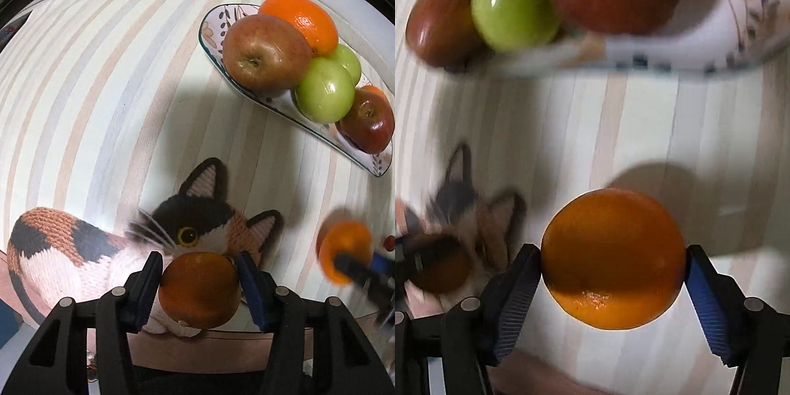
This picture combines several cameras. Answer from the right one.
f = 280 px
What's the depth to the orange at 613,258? 4 inches
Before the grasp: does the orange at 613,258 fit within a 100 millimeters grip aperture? yep
